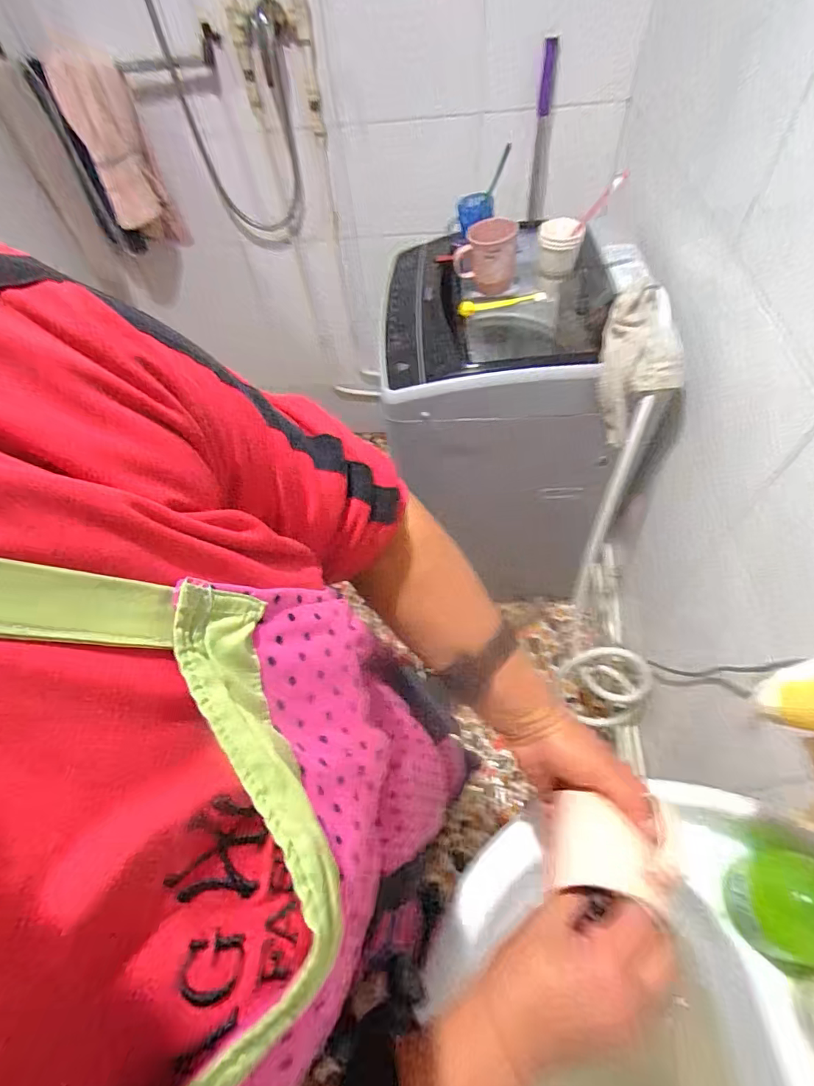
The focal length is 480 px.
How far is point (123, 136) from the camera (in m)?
1.048
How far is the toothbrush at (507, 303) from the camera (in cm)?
87.5
